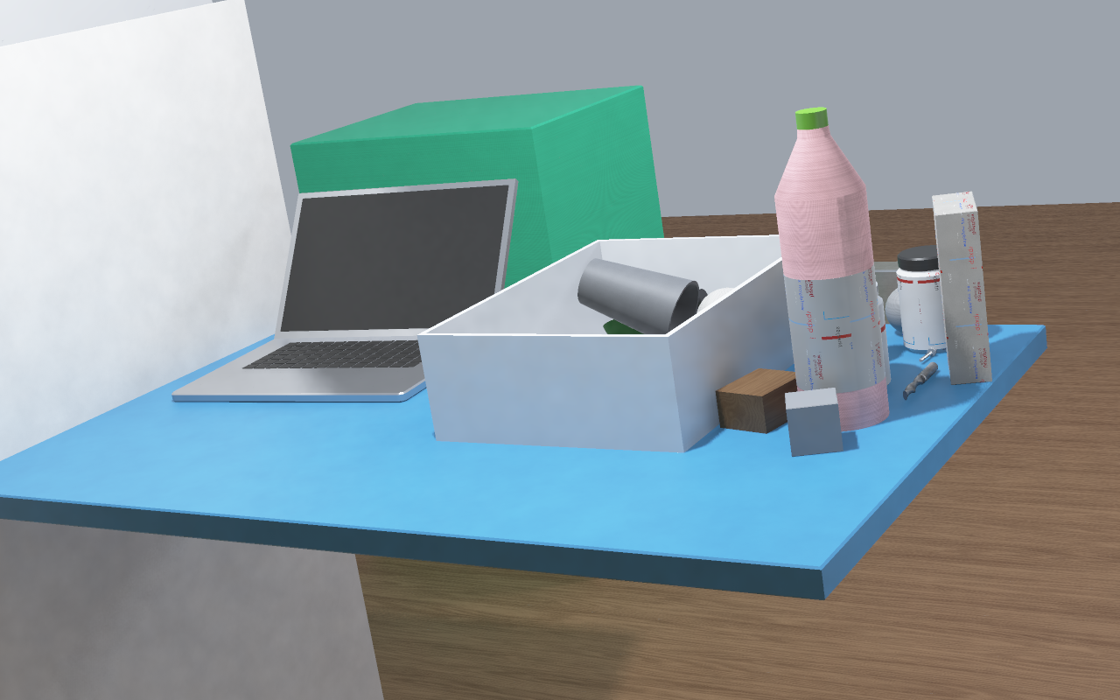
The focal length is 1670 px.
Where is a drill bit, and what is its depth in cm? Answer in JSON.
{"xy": [920, 379], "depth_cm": 173.2}
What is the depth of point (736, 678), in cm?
301.4
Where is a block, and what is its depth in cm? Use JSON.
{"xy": [756, 401], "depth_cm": 165.9}
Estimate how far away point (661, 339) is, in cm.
162.0
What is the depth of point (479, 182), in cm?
223.3
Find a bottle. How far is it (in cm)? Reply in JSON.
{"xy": [830, 275], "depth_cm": 159.3}
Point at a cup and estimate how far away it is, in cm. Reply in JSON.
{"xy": [638, 296], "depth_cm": 173.0}
